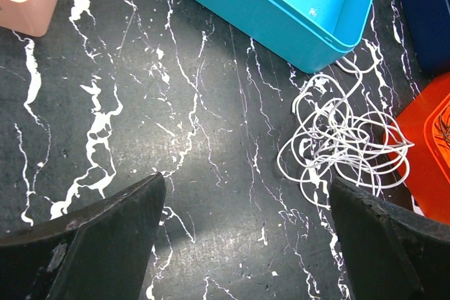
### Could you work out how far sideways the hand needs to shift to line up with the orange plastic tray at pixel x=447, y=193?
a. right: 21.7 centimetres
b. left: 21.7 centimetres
a

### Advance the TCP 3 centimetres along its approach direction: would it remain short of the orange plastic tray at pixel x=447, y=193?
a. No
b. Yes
b

